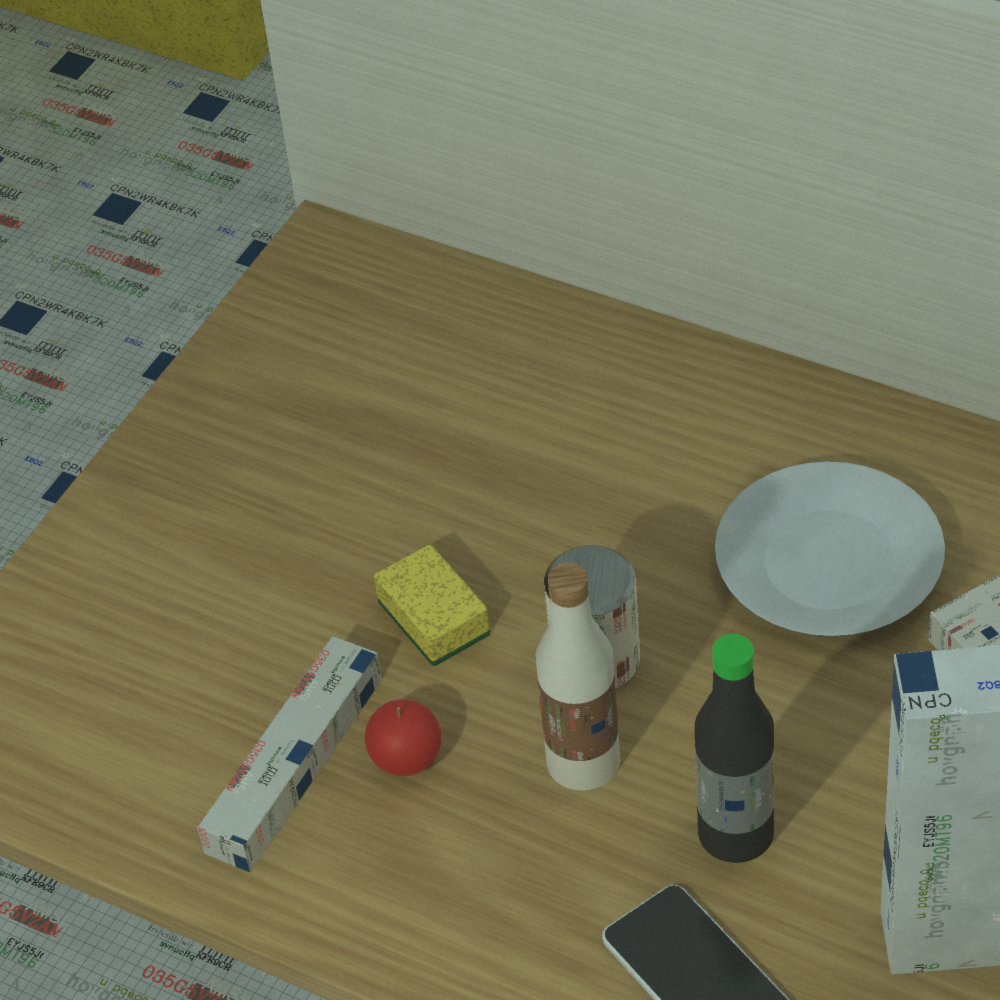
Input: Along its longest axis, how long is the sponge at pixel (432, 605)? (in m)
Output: 0.10 meters
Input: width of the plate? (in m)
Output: 0.19 meters
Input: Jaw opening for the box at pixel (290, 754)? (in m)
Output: 0.05 meters
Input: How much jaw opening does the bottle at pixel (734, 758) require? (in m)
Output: 0.06 meters
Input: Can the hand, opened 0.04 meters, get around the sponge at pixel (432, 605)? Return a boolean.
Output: false
